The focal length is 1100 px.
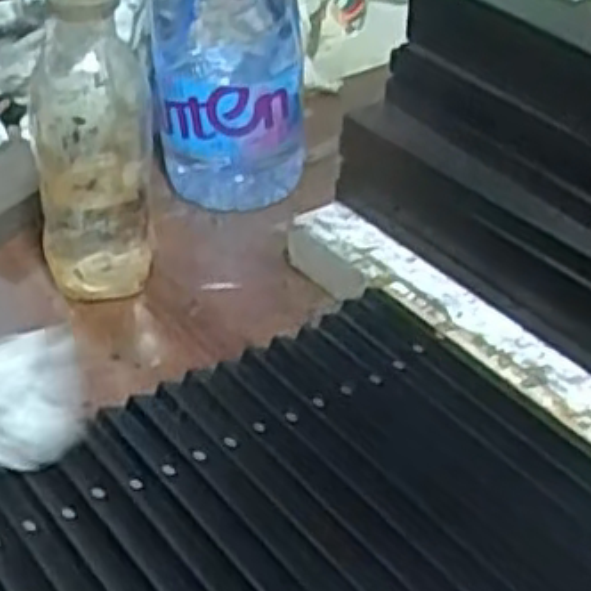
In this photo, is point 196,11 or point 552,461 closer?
point 552,461

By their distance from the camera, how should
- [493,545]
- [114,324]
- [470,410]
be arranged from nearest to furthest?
[493,545] → [470,410] → [114,324]

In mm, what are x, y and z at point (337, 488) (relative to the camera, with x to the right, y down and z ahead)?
(20, 92, 527)

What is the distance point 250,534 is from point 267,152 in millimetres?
332

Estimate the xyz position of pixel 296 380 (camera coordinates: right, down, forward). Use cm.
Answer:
(0.0, 4.5, 58.9)

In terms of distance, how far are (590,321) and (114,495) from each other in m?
0.27

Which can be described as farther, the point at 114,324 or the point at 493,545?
the point at 114,324

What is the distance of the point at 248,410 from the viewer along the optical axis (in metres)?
0.57

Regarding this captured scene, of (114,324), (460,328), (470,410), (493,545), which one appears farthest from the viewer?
(114,324)

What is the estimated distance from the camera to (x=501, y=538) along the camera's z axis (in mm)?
503

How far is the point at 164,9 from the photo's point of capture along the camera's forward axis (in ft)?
2.44

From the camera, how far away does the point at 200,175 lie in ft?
2.56

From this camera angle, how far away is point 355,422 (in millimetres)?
564

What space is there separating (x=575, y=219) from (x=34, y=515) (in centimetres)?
30.8

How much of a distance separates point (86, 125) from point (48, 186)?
0.06 m

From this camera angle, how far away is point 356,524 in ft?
1.67

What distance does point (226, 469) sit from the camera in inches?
21.25

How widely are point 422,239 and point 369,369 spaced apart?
11.8 cm

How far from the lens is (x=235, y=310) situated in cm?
70.2

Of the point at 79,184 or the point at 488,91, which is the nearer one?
the point at 488,91

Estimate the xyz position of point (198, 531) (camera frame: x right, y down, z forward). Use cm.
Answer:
(-4.5, 10.9, 50.8)

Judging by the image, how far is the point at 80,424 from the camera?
0.54 m

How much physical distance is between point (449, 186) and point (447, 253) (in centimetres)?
4.2
